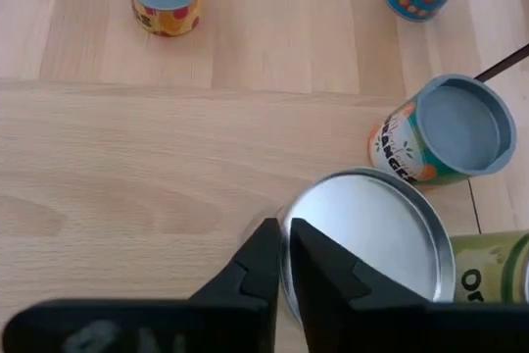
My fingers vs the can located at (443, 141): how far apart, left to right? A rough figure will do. Right 0.10 meters
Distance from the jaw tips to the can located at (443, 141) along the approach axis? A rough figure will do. 0.09 meters
